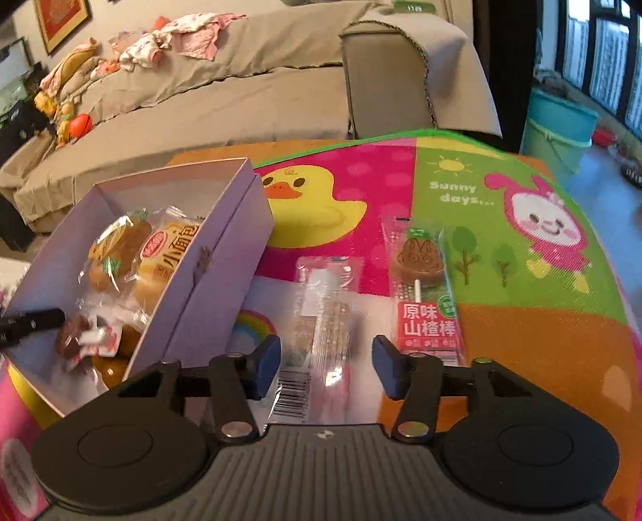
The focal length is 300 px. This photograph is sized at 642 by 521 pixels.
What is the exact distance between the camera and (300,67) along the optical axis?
936 millimetres

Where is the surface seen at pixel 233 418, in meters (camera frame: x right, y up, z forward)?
(-0.021, -0.033, 0.060)

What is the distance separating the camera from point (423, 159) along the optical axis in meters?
0.273

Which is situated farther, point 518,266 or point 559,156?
point 559,156

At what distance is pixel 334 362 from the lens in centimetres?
16.2

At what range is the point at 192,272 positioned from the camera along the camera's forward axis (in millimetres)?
137

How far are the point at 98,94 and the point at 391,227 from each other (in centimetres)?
192.6

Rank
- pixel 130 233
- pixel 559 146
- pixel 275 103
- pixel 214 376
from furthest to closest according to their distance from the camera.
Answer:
pixel 559 146 > pixel 275 103 > pixel 130 233 > pixel 214 376

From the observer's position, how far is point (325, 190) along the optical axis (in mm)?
267

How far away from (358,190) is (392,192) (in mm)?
30

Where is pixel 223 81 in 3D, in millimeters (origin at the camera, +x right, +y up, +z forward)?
(-422, 788, 1001)

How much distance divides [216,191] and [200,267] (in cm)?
9.3

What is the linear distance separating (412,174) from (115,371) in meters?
0.284

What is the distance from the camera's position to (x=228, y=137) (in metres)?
0.626

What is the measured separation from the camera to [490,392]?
0.066 metres

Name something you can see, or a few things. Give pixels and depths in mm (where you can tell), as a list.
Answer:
- clear-wrapped snack bar [325,321]
- mat [502,280]: 172 mm
- wrapped hawthorn lollipop [421,280]: 180 mm

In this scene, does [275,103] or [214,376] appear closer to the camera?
[214,376]

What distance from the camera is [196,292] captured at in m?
0.139
